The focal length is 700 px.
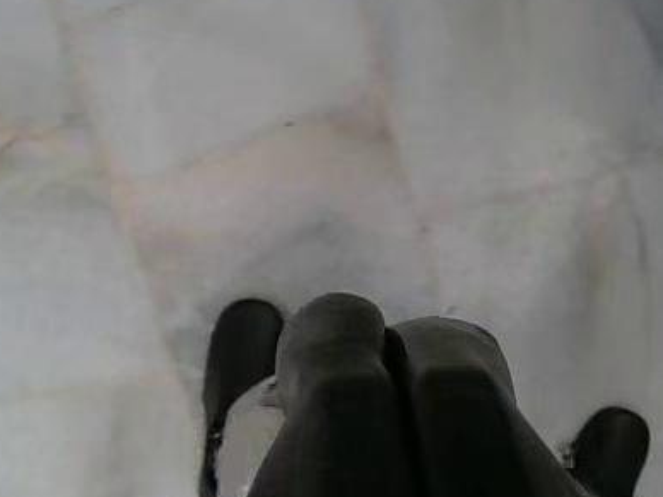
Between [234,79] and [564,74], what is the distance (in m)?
0.303

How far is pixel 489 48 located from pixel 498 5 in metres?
0.040

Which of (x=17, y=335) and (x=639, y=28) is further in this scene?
(x=639, y=28)

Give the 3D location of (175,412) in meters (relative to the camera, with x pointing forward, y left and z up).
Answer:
(0.603, 0.138, -0.145)

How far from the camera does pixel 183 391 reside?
60.5 cm

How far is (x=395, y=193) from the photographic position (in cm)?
63.4

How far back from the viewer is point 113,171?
60.9 centimetres

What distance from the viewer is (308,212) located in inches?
24.57

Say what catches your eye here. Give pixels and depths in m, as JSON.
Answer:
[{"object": "pale marble floor", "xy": [41, 152], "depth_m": 0.604}]

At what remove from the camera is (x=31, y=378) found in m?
0.593

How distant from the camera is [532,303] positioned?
2.112ft

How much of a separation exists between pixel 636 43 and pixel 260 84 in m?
0.355

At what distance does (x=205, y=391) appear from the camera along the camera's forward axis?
0.593 m

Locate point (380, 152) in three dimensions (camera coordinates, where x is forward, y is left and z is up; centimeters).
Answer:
(63.4, -4.4, 8.5)

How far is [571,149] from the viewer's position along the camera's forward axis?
25.74 inches

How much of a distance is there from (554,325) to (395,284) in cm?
15.7
